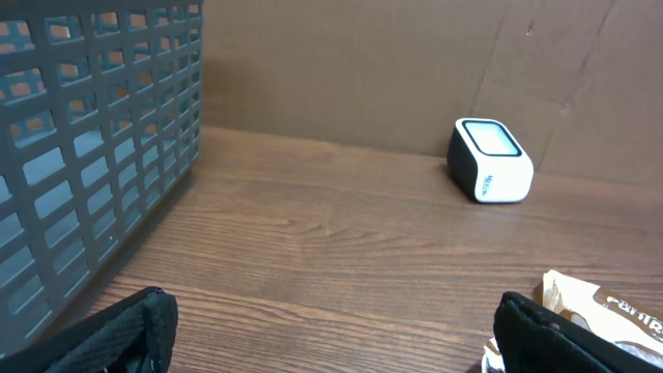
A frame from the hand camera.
Given the wrist camera frame, should the end effector be moved up or down to point directly at the grey slatted basket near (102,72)? Reply in plain English. Answer: Up in the wrist-cam view.
On which side, left or right, of the fingers is the grey slatted basket? Reply in plain English. Answer: Pretty sure it's left.
What's the spacing between the jaw tips and the white barcode scanner? Reply in plain English. Answer: The gap is 0.428 m.
How far ahead of the fingertips, along the approach axis, is the grey slatted basket? Reply in plain English. Answer: Around 0.163 m forward.
